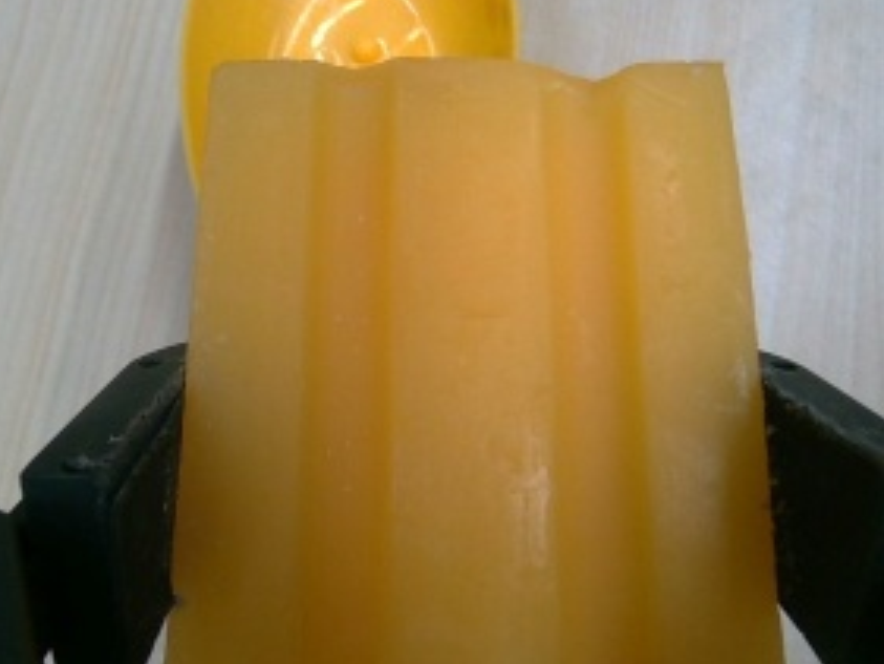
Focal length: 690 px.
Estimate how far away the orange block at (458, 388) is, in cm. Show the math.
Actual span ≈ 6.5 cm
Edges: (187, 388), (759, 388)
Apparent span = 759 − 187 = 572 px
Distance from the camera = focal length × actual span ÷ apparent span = 690 × 6.5 ÷ 572 = 7.8 cm
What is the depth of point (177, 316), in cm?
20.8
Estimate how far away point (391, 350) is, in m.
0.076
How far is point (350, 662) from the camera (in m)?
0.072
